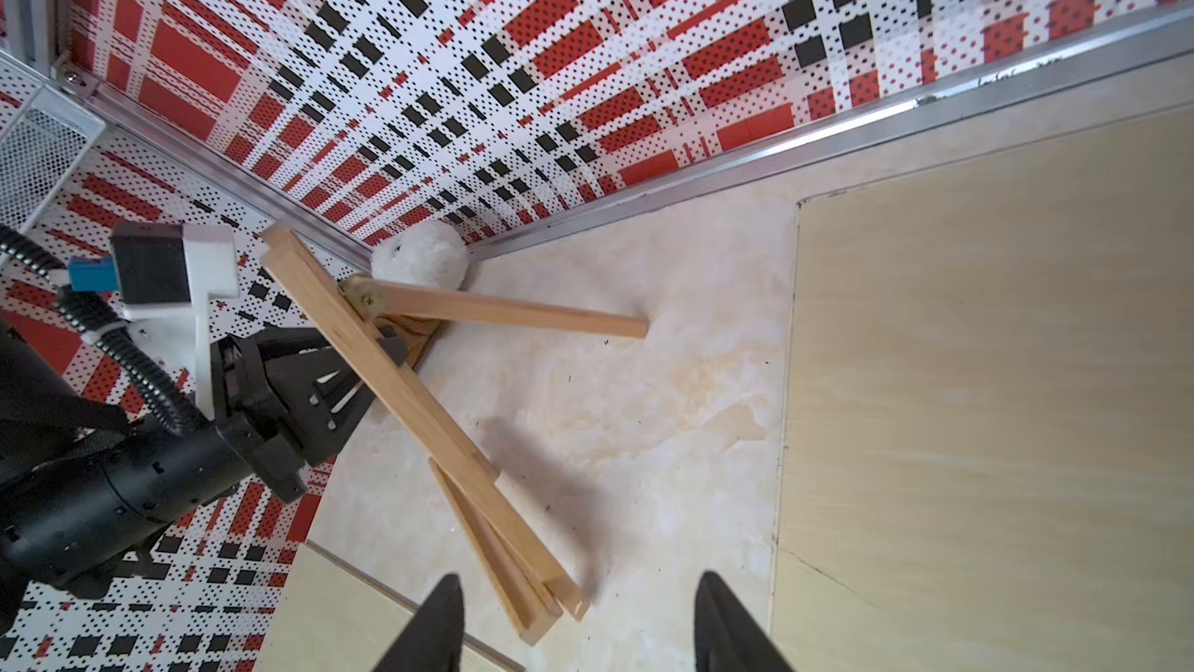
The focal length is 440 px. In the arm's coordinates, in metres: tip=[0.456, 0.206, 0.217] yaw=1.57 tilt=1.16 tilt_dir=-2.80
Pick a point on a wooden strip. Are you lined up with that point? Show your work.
Wooden strip: at (376, 299)
Spot straight below the gripper: (811, 642)
Offset right in the picture ≈ -0.133 m
Offset up in the picture ≈ 0.145 m
Picture right, in the arm's axes = (cos(yaw), sin(yaw)) = (cos(1.57), sin(1.57)) = (0.001, 1.000)
Picture up, in the arm's axes = (-sin(yaw), cos(yaw)) = (-1.000, 0.001)
Move = offset right × picture right + offset up × picture up = -0.133 × (0.001, 1.000) + 0.145 × (-1.000, 0.001) = (-0.145, -0.133) m
Goal = tip + move = (0.456, 0.206) + (-0.145, -0.133) = (0.311, 0.073) m
Distance to move = √((-0.145)² + (-0.133)²) = 0.197 m
Lined up (within 0.02 m)? 0.197 ≥ 0.02, so no
